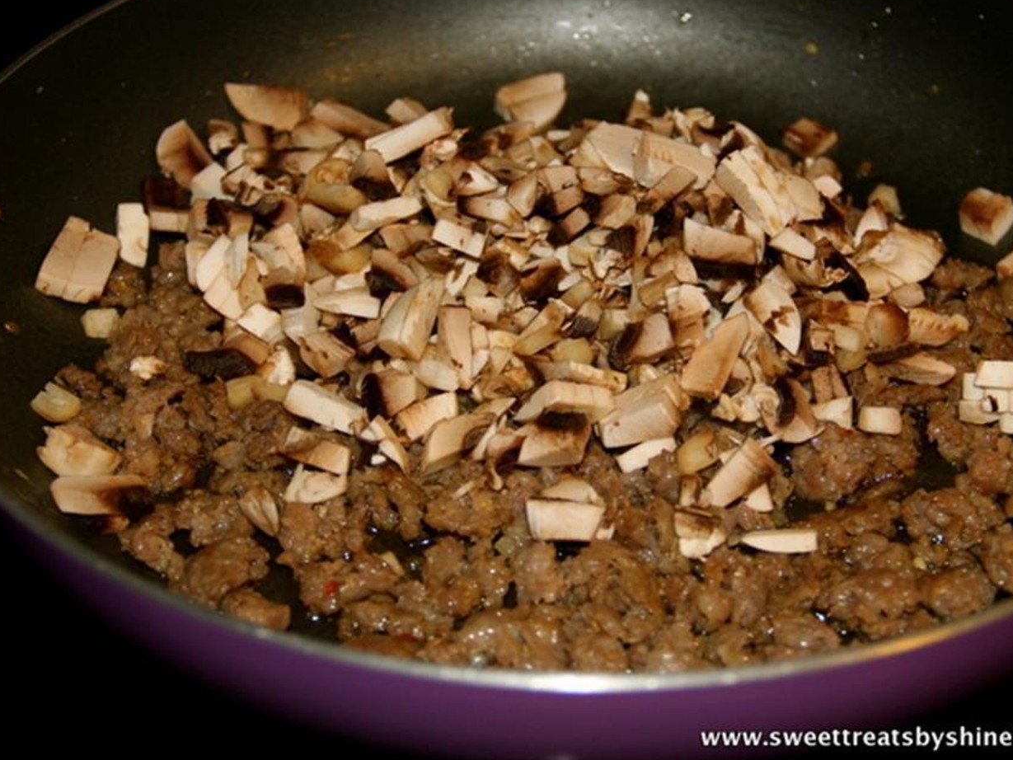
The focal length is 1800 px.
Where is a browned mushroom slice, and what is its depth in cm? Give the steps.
Pixel: (567, 401)
Edge pixels: (520, 408), (612, 398)
Span in pixels = sqrt((612 - 520)^2 + (408 - 398)^2) = 93 px
Actual span: about 2.0 cm
Distance = focal length * actual span / span in pixels = 1800 * 2.0 / 93 = 38.7 cm
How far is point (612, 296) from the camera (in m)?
0.418
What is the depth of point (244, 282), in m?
0.416
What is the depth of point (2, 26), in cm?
49.7
